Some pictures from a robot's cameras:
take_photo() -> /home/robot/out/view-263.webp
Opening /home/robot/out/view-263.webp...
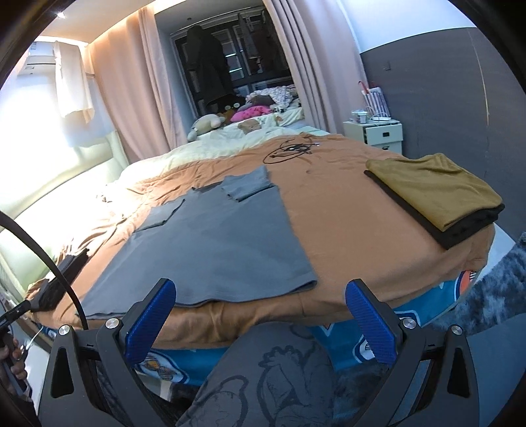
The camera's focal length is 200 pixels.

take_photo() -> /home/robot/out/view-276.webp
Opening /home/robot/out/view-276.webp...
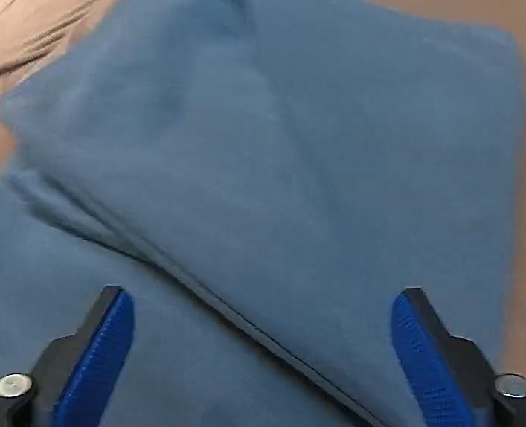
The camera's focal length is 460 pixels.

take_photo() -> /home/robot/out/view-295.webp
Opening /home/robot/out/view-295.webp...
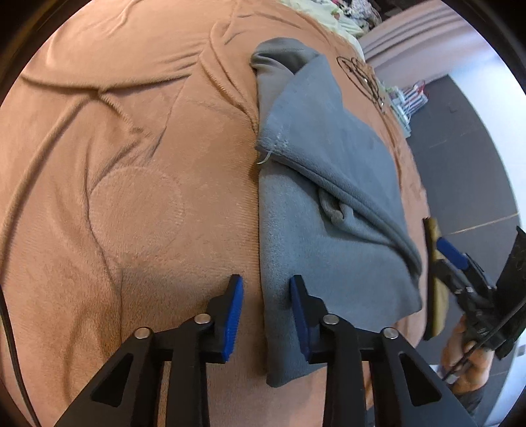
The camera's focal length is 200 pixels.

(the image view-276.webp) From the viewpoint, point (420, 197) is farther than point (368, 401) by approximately 0.2 feet.
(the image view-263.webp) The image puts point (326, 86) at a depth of 4.9 feet.
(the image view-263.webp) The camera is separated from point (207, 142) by 4.8 feet.
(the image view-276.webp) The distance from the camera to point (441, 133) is 0.9 feet.
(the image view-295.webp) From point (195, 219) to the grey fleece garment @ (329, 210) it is 0.3 feet.
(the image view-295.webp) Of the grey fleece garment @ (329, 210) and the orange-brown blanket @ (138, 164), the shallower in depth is the orange-brown blanket.
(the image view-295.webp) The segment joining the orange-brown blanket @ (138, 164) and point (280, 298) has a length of 0.4 feet.
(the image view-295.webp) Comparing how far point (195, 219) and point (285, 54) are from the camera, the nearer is point (195, 219).
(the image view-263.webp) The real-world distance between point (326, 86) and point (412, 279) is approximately 6.0 feet.
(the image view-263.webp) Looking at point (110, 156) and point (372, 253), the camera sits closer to point (372, 253).
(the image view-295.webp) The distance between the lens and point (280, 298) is 0.4 feet.
